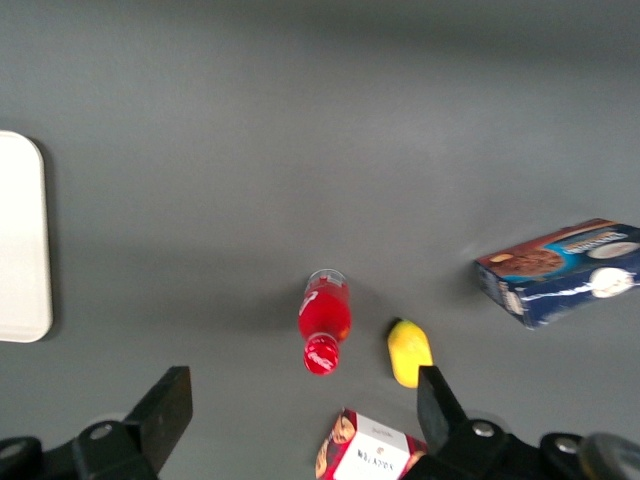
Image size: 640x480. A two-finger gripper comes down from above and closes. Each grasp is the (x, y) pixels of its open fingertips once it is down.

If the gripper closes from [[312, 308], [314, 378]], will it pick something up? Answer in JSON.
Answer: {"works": true}

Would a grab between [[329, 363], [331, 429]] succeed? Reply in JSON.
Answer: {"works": false, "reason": "finger_hits_object"}

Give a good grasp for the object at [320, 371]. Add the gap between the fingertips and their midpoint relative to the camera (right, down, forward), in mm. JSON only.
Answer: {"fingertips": [[294, 334], [350, 337]], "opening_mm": 48, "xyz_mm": [-2, 83, 334]}

